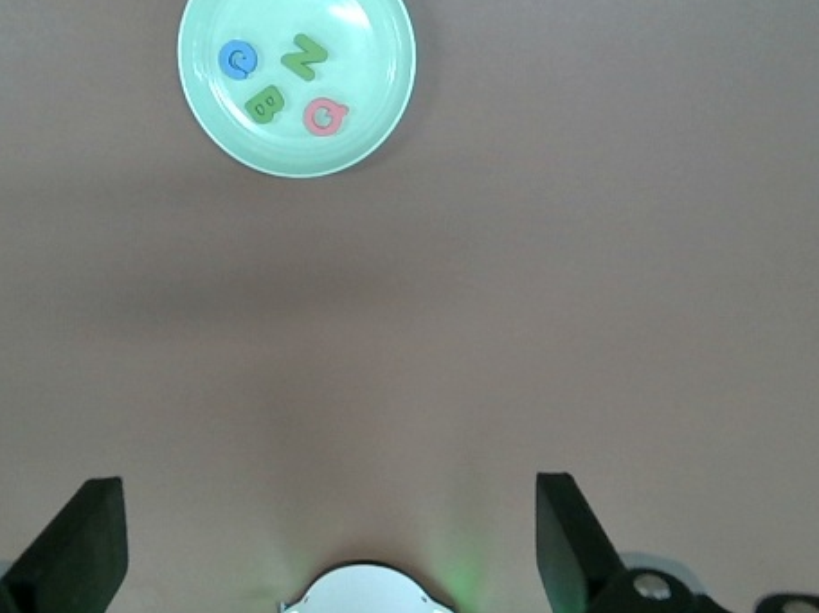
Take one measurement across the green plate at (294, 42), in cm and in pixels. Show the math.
True size: about 19.6 cm
Edge pixels: (179, 54), (414, 54)
Apparent size = 414 - 179 = 235 px
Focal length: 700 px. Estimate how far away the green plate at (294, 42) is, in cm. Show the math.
Distance from the camera = focal length * true size / apparent size = 700 * 19.6 / 235 = 58.4 cm
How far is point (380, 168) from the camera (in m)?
0.62
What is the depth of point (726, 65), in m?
0.58
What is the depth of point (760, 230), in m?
0.61
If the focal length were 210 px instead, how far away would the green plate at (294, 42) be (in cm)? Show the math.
Distance from the camera = focal length * true size / apparent size = 210 * 19.6 / 235 = 17.5 cm
